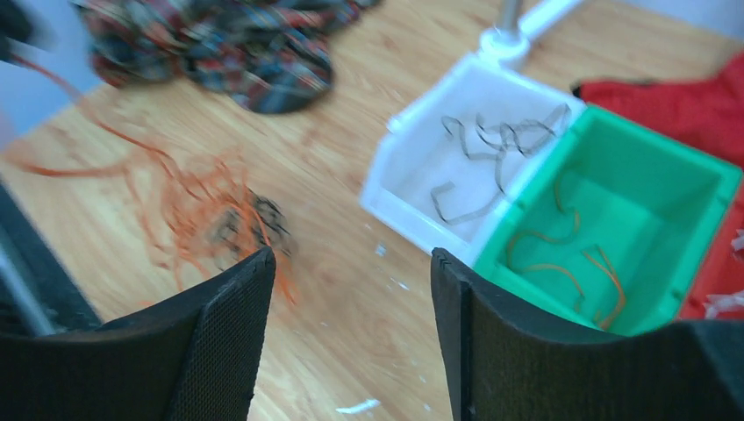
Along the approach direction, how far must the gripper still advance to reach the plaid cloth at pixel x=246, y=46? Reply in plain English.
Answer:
The fingertips would draw even with the plaid cloth at pixel x=246, y=46 after a forward move of 0.374 metres.
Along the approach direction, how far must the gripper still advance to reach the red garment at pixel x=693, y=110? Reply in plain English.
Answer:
The fingertips would draw even with the red garment at pixel x=693, y=110 after a forward move of 0.221 metres.
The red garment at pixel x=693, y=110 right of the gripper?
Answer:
yep
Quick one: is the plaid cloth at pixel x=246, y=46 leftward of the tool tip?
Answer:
yep
